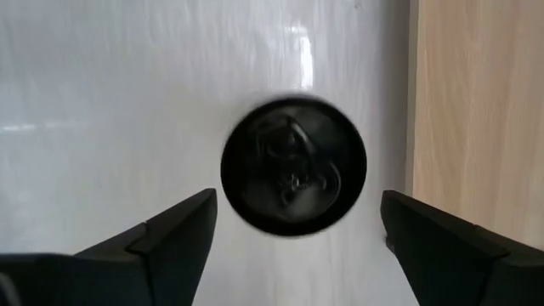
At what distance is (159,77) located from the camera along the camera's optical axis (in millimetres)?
241

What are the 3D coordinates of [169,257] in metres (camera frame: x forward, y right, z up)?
(0.068, -0.027, -0.026)

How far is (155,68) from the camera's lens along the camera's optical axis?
0.785ft

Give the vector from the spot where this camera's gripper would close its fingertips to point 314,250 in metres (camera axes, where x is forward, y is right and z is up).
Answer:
(0.191, 0.029, -0.086)

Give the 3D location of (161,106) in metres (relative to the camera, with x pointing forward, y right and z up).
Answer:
(0.247, -0.104, 0.043)

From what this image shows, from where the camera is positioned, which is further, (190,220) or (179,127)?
(179,127)

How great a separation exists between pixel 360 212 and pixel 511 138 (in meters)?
0.147

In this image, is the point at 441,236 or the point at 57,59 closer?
the point at 441,236

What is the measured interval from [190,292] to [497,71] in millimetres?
264

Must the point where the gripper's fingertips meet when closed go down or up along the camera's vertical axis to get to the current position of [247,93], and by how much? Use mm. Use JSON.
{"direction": "up", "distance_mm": 73}

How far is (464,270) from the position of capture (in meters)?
0.066

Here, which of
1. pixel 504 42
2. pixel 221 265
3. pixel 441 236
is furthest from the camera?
pixel 221 265

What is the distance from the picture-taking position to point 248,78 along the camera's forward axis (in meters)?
0.248

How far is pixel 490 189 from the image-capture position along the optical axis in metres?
0.240

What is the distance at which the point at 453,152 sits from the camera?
0.230 meters

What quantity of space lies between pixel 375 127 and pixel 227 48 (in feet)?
0.520

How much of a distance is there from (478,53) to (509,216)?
149mm

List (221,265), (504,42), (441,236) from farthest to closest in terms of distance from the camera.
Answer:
(221,265)
(504,42)
(441,236)

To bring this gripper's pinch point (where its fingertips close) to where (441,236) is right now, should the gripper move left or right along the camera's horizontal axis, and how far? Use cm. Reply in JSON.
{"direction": "right", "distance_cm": 3.3}

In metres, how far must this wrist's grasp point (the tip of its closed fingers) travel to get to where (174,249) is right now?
0.054

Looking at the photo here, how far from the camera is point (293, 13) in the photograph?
240 mm

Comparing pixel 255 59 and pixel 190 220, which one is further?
pixel 255 59

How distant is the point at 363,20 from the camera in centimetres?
24.6

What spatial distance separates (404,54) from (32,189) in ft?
1.198

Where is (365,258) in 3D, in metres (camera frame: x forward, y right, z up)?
(0.305, 0.098, -0.116)

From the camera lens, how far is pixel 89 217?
259 millimetres
